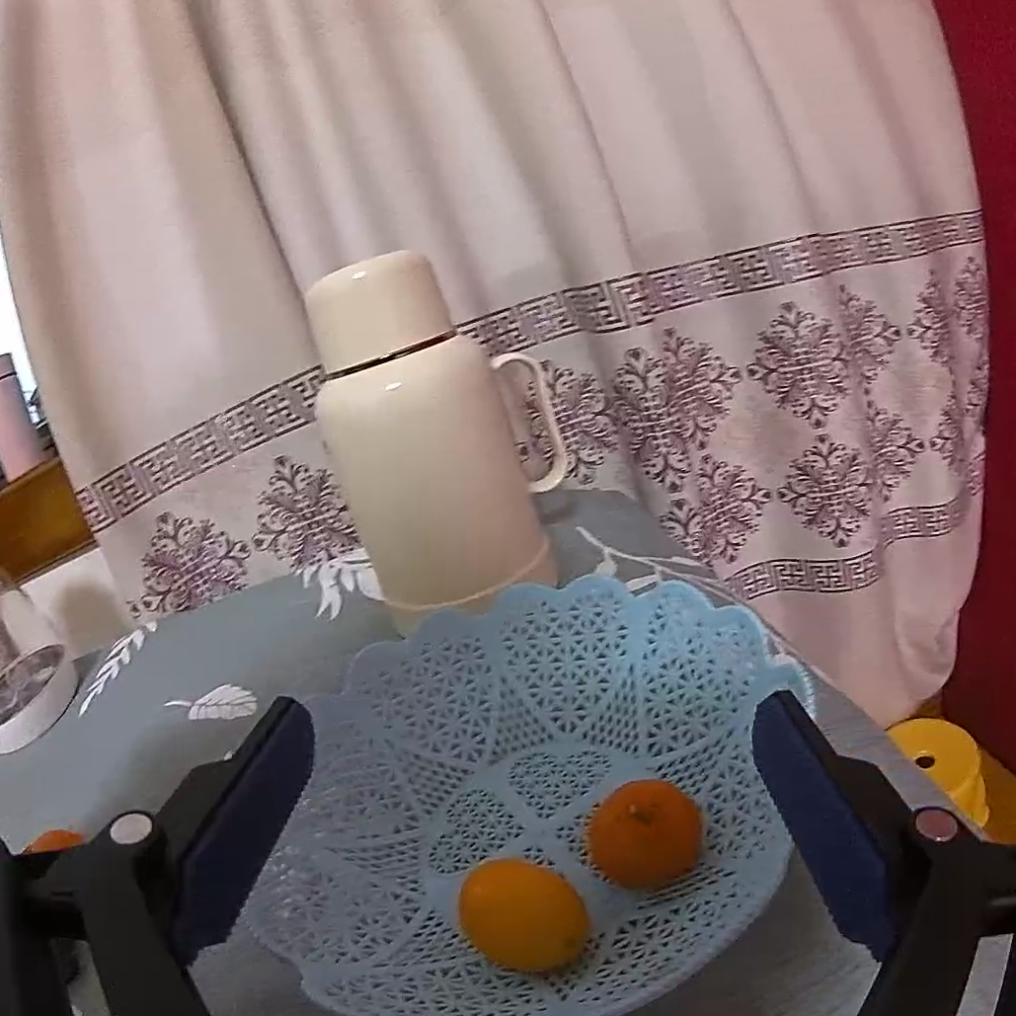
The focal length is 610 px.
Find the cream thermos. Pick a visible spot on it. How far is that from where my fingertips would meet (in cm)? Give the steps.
Where the fingertips would meet: at (539, 700), depth: about 12.9 cm
Cream thermos: at (423, 454), depth: about 35.3 cm
Forward = object depth - fingertip depth = 35.3 - 12.9 = 22.4 cm
Right of the fingertips: about -6.7 cm
Down from the fingertips: about -8.2 cm
Straight-line distance = sqrt(forward^2 + right^2 + down^2) = sqrt(22.4^2 + (-6.7)^2 + (-8.2)^2) = 24.8 cm
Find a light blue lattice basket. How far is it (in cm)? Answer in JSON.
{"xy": [541, 632], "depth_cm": 29.3}
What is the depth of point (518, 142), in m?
0.515
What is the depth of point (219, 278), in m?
0.508
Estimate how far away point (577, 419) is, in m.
0.647
